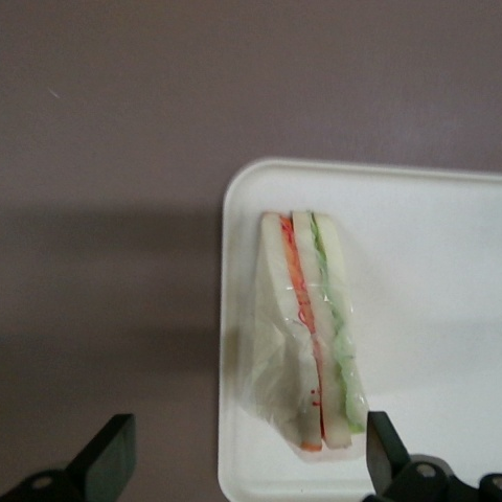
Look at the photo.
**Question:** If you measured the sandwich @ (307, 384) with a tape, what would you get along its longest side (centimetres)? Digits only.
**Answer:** 14.6

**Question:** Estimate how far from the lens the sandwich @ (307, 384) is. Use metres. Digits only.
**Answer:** 0.204

